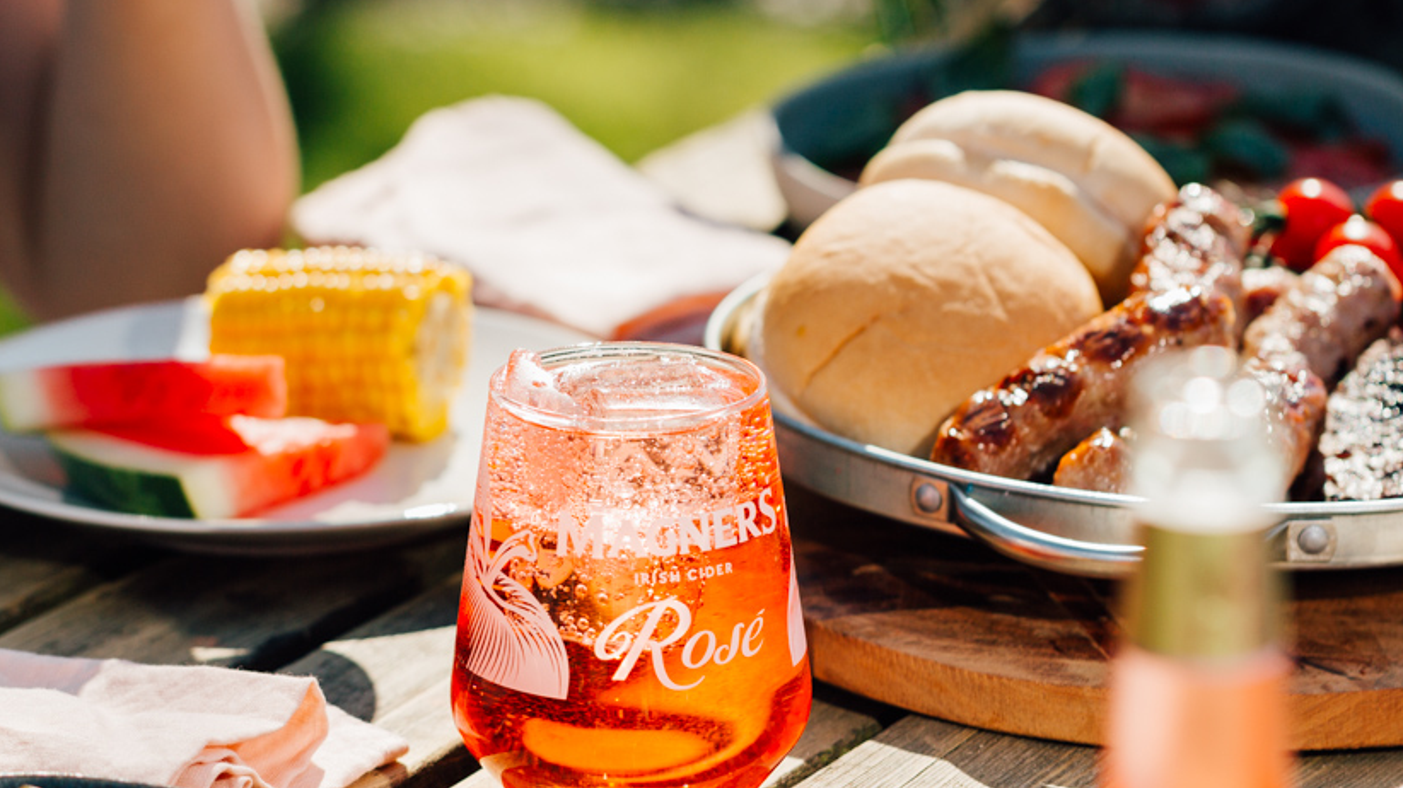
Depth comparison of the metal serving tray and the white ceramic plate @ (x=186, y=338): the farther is the white ceramic plate.
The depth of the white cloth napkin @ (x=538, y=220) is 57.4 inches.
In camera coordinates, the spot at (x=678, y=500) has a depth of 37.0 inches.
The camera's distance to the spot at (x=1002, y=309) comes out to 44.2 inches.
